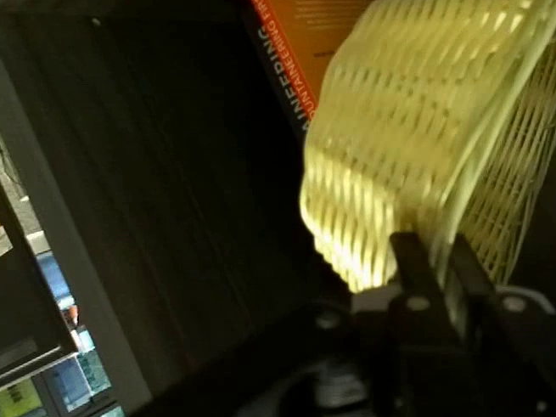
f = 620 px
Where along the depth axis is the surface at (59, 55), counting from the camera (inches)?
14.3 in from the camera.
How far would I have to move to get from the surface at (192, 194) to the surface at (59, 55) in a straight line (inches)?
My estimate is 4.3 in.
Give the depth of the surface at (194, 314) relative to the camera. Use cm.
Around 35.9 cm.
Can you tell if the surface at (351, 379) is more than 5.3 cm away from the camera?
Yes
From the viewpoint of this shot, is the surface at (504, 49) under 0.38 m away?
Yes
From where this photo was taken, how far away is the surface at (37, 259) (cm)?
The camera is 191.2 cm from the surface at (37, 259).
